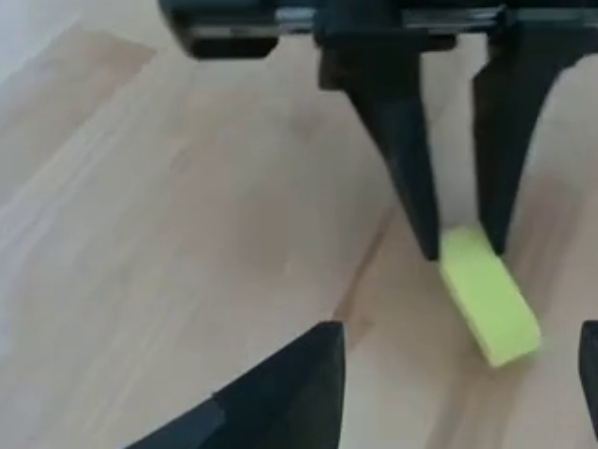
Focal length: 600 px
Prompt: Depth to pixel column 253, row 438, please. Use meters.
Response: That's 0.066 m.

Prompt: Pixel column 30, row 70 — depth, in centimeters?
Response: Depth: 30.6 cm.

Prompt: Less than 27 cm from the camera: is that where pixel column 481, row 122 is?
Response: Yep

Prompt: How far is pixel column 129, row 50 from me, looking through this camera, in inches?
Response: That's 12.3 in.

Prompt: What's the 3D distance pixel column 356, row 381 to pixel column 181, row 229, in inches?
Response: ~3.7 in

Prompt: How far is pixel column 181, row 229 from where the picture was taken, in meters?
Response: The camera is 0.244 m from pixel column 181, row 229.

